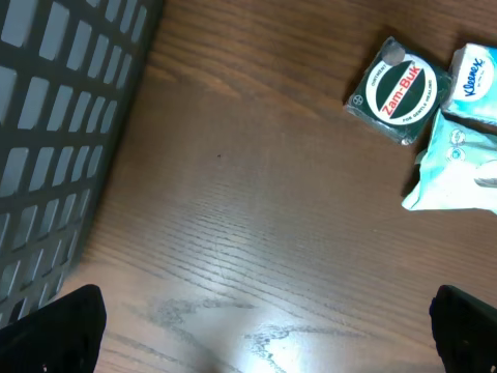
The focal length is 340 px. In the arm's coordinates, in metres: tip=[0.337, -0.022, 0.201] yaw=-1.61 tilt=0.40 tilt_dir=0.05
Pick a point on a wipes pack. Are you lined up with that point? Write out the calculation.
Wipes pack: pixel (491, 172)
Where the gripper would land: (271, 210)
Gap right in the picture ~ 0.171 m
Gap up in the picture ~ 0.038 m
Picture right, in the arm's axes = (cos(yaw), sin(yaw)) = (cos(-1.61), sin(-1.61)) = (-0.039, -0.999)
Picture up, in the arm's axes = (-sin(yaw), cos(yaw)) = (0.999, -0.039)
Move = gap right * picture right + gap up * picture up = 0.171 * (-0.039, -0.999) + 0.038 * (0.999, -0.039) = (0.031, -0.172) m
New position = tip + move = (0.337, -0.022) + (0.031, -0.172) = (0.368, -0.194) m
Length of the move = sqrt(0.031**2 + (-0.172)**2) = 0.175 m
Lined up (within 0.02 m)? 0.175 >= 0.02, so no
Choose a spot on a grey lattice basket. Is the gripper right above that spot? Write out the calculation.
Grey lattice basket: pixel (37, 60)
Where the gripper would land: (271, 210)
Gap right in the picture ~ -0.108 m
Gap up in the picture ~ 0.088 m
Picture right, in the arm's axes = (cos(yaw), sin(yaw)) = (cos(-1.61), sin(-1.61)) = (-0.039, -0.999)
Picture up, in the arm's axes = (-sin(yaw), cos(yaw)) = (0.999, -0.039)
Move = gap right * picture right + gap up * picture up = -0.108 * (-0.039, -0.999) + 0.088 * (0.999, -0.039) = (0.092, 0.104) m
New position = tip + move = (0.337, -0.022) + (0.092, 0.104) = (0.429, 0.082) m
Length of the move = sqrt(0.092**2 + 0.104**2) = 0.139 m
Lined up (within 0.02 m)? 0.139 >= 0.02, so no
